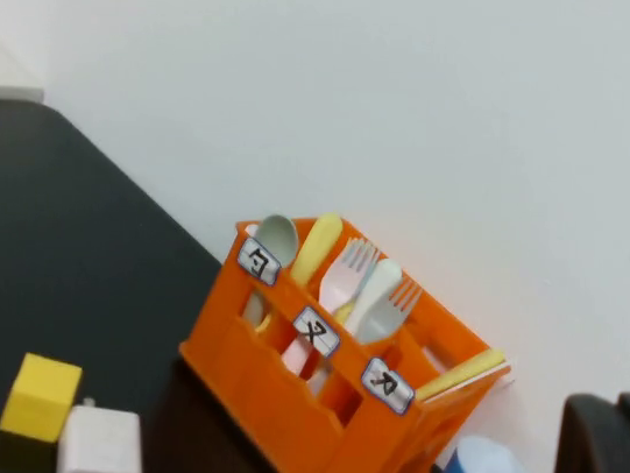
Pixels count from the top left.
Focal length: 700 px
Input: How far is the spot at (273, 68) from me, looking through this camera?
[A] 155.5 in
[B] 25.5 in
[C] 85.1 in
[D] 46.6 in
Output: [B] 25.5 in
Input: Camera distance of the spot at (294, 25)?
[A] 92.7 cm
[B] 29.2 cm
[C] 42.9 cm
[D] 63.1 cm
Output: [D] 63.1 cm
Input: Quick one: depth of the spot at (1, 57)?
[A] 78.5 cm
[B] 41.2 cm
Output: [A] 78.5 cm
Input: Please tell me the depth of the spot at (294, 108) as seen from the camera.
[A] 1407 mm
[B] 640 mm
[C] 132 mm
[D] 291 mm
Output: [B] 640 mm
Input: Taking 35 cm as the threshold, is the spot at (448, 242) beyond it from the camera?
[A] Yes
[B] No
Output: [A] Yes
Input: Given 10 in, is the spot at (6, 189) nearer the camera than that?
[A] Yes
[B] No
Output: [B] No
